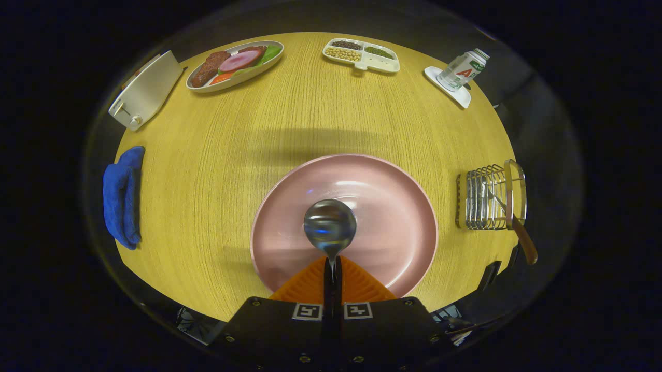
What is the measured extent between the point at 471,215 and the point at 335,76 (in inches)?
13.04

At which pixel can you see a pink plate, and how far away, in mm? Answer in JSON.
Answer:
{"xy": [393, 228], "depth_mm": 184}

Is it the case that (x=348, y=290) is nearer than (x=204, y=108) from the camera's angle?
Yes

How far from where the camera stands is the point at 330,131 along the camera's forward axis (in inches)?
8.21

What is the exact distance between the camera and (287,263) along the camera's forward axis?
0.521 ft

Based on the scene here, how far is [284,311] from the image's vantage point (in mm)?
57

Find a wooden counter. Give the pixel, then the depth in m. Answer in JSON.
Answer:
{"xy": [310, 124], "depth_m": 0.207}

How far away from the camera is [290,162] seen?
19.3 centimetres

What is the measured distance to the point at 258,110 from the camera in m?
0.20

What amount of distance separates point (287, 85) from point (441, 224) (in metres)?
0.33

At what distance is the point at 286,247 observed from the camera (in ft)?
0.54

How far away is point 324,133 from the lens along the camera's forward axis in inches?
8.14

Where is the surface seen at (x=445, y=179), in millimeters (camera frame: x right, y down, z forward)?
(175, -14, 220)

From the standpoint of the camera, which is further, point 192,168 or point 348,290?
point 192,168

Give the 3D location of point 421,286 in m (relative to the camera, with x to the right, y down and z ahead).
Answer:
(0.132, 0.167, 0.179)

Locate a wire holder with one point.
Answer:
[486,199]

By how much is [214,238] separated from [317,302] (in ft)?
0.52

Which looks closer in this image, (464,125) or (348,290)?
(348,290)

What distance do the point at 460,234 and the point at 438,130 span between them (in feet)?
0.68

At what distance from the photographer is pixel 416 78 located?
0.880ft

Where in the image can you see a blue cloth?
(123, 196)
